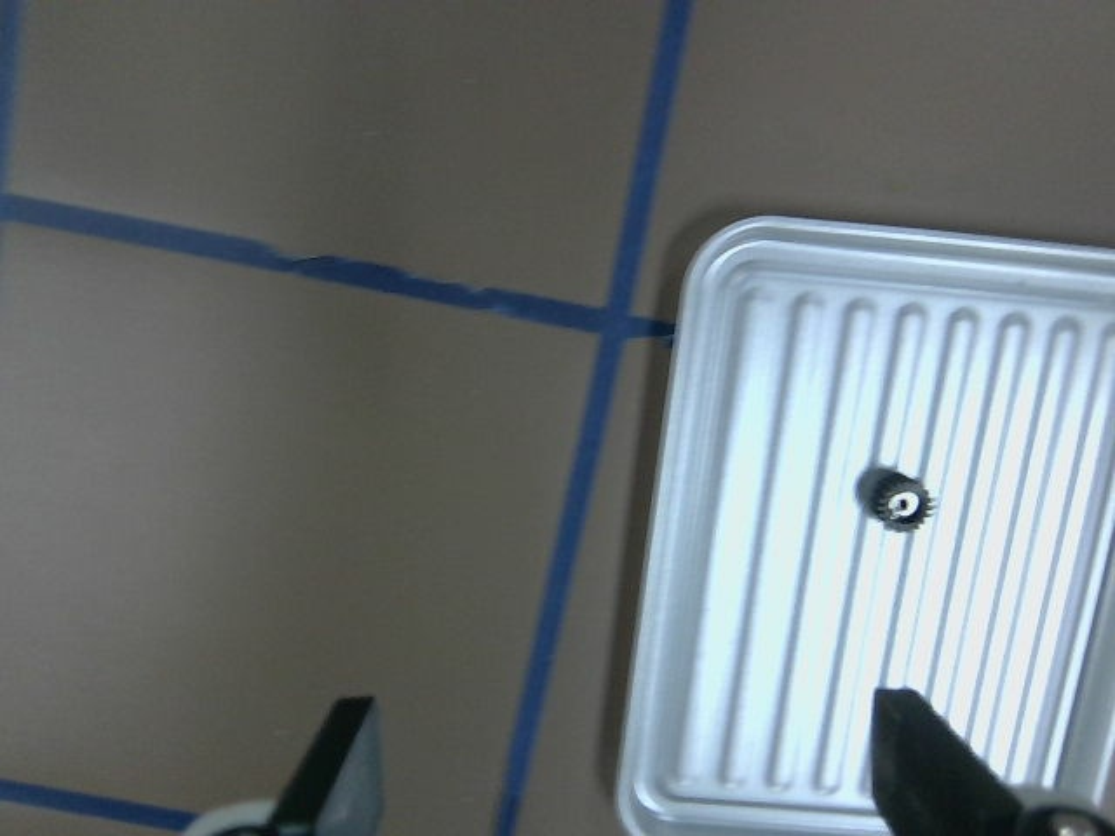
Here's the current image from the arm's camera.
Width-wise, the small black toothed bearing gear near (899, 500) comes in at two centimetres.
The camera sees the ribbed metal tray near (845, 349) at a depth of thirty-one centimetres.
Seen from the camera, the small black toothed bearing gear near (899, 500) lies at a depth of thirty-one centimetres.
